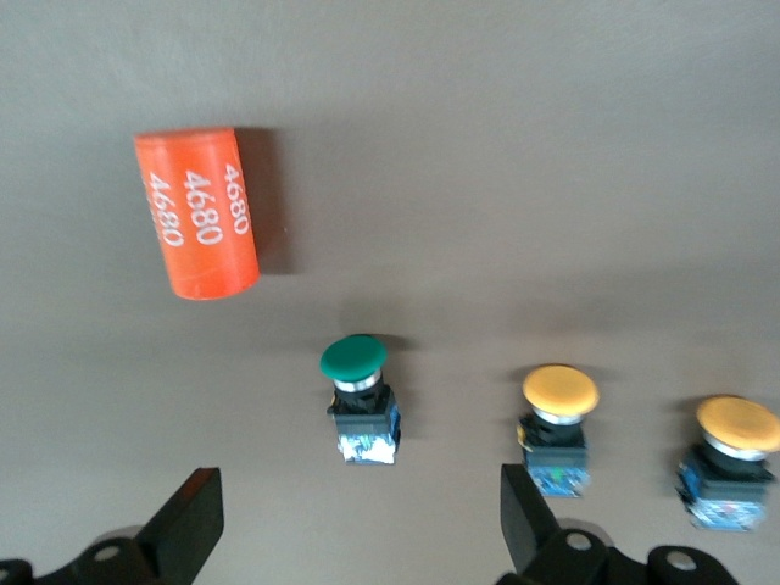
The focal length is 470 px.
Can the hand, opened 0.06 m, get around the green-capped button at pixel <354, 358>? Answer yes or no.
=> yes
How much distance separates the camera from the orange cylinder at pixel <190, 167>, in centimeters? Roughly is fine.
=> 21
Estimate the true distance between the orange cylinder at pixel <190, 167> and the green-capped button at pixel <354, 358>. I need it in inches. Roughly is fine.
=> 5
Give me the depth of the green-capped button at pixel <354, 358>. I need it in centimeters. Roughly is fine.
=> 27
